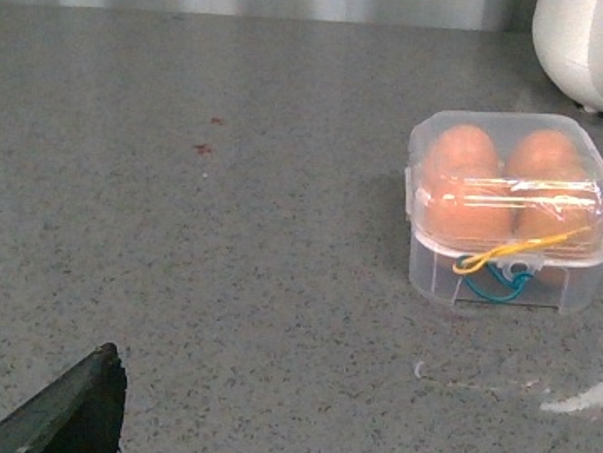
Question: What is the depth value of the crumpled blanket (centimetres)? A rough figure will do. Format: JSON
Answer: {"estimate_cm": null}

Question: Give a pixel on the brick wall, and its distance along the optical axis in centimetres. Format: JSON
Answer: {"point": null, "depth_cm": null}

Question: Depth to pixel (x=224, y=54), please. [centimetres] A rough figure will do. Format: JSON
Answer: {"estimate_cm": 65}

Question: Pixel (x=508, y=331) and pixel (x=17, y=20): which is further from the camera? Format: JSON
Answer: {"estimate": "pixel (x=17, y=20)"}

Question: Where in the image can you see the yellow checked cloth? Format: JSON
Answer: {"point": null}

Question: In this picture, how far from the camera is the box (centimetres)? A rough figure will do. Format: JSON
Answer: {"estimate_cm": 31}

